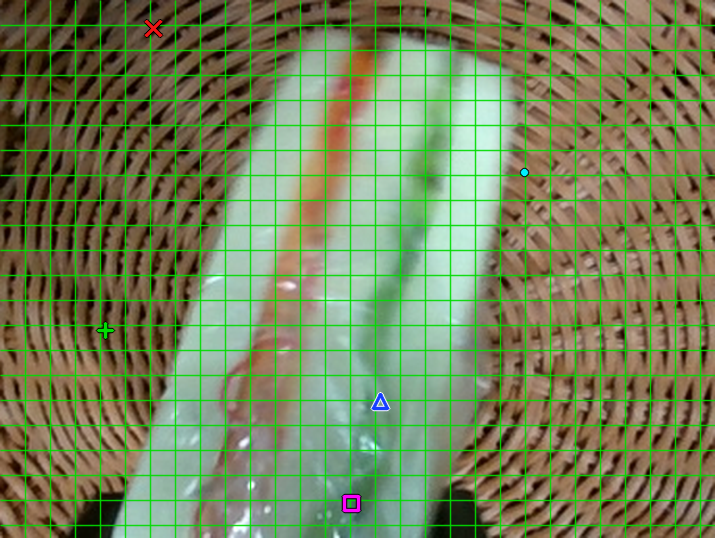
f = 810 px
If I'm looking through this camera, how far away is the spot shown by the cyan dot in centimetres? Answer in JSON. {"estimate_cm": 19.7}
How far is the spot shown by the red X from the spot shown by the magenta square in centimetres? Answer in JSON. {"estimate_cm": 12.8}
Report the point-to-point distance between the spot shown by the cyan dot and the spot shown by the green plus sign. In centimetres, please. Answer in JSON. {"estimate_cm": 12.0}
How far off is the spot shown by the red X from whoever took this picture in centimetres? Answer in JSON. {"estimate_cm": 20.1}
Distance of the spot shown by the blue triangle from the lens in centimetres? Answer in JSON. {"estimate_cm": 14.1}
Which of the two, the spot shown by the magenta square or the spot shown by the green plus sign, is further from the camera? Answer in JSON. {"estimate": "spot shown by the green plus sign"}
